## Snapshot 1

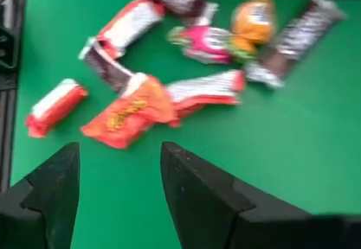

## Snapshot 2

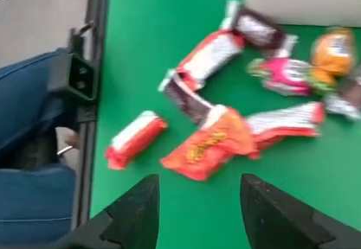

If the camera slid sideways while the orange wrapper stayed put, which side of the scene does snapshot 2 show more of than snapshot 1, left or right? left
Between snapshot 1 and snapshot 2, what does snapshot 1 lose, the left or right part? left
